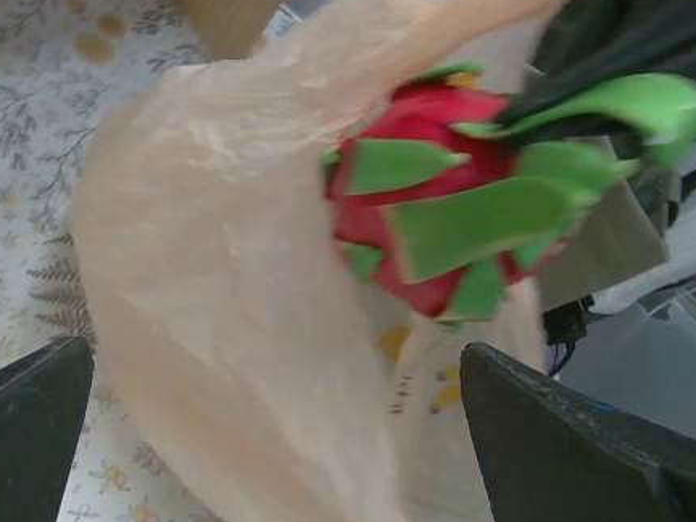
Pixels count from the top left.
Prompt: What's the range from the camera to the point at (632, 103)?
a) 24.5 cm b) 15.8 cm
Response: b

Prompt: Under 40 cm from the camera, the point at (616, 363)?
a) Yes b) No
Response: b

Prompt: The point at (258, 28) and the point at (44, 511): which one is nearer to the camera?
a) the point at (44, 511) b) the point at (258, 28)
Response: a

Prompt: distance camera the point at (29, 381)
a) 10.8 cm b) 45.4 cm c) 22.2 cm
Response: a

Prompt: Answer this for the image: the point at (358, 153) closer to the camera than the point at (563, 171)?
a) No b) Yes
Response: a

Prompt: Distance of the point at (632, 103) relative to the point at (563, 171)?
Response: 2.1 cm

